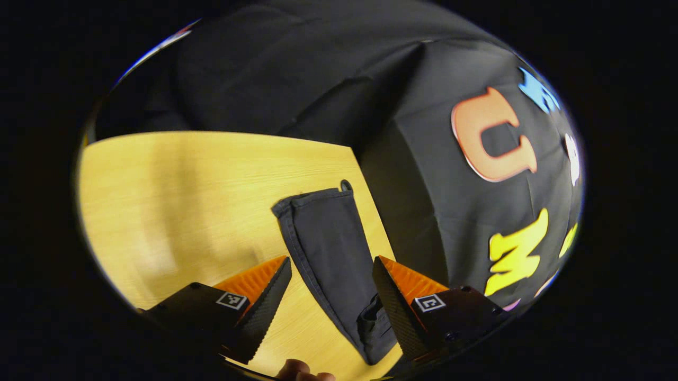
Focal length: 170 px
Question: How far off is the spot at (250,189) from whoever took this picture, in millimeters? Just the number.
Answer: 265

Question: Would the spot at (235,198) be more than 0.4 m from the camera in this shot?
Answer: No.

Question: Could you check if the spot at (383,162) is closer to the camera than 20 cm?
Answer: No.

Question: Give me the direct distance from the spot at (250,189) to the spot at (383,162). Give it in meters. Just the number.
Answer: 0.391

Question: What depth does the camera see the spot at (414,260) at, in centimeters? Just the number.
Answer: 50.7

